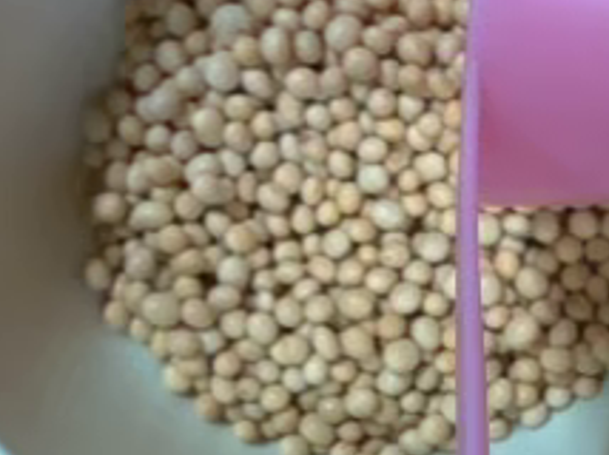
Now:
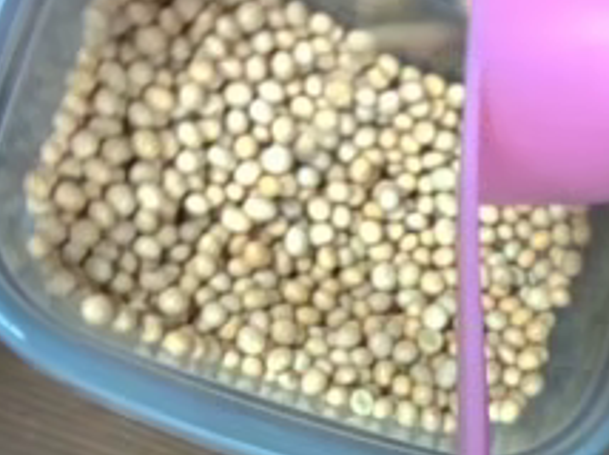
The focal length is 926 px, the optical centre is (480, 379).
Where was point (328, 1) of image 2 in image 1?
out of view
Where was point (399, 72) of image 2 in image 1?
out of view
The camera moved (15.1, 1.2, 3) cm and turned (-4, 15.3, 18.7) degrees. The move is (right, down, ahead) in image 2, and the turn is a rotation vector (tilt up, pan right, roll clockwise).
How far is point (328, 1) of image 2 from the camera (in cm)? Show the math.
In image 1: out of view, so can't triangulate
Depth ≈ 22.5 cm
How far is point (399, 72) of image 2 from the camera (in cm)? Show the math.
In image 1: out of view, so can't triangulate
Depth ≈ 24.5 cm
